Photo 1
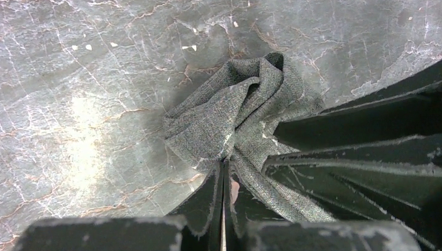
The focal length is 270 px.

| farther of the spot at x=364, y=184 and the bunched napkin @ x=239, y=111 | bunched napkin @ x=239, y=111 |
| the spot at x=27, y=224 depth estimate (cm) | 16 |
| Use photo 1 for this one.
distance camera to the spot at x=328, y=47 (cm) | 20 |
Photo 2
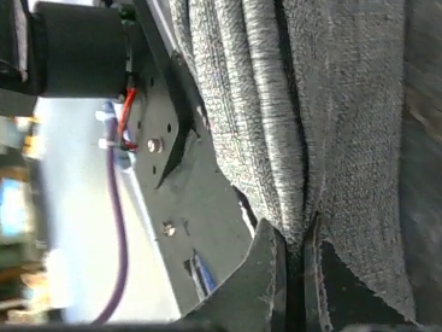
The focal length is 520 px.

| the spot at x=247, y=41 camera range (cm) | 13 |
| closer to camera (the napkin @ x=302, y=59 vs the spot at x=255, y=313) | spot at x=255, y=313 |
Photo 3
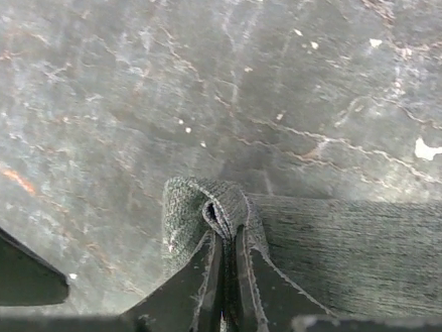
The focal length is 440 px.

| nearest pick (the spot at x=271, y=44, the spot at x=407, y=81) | spot at x=407, y=81 |
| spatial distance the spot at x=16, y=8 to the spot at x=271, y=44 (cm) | 27 |
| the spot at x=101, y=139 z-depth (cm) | 28 |
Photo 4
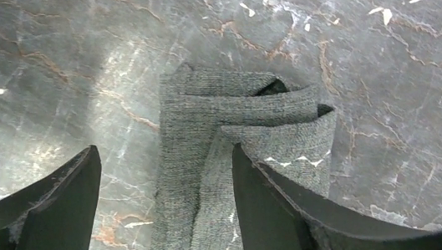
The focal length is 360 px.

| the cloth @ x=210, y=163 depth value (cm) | 19 |
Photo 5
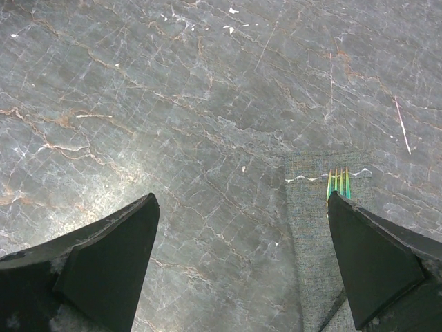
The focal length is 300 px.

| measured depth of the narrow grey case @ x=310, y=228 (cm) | 27 |
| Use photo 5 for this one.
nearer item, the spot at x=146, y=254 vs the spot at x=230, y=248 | spot at x=146, y=254 |
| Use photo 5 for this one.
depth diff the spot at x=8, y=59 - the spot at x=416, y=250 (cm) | 24 |
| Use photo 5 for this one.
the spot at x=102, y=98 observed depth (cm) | 31 |
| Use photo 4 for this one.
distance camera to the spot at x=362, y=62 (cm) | 21 |
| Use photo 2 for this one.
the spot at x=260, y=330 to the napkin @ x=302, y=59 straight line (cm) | 8 |
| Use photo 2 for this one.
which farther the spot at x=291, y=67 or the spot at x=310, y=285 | spot at x=291, y=67 |
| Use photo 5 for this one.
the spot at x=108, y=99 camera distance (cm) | 31 |
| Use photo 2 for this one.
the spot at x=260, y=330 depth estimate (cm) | 7 |
